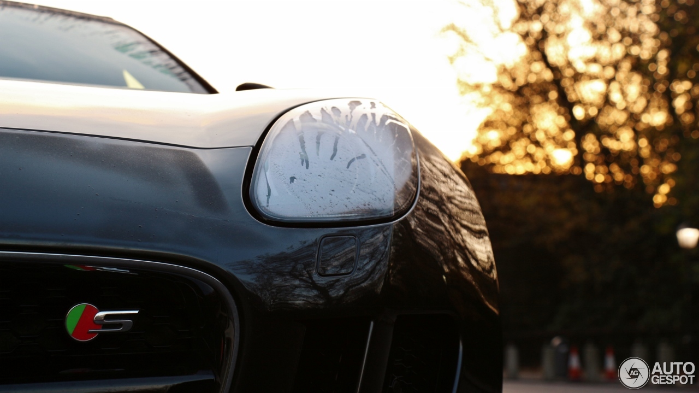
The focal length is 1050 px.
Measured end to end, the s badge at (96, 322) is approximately 0.11 m.
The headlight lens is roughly 0.30 m across.
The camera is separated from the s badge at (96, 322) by 1.74 m.
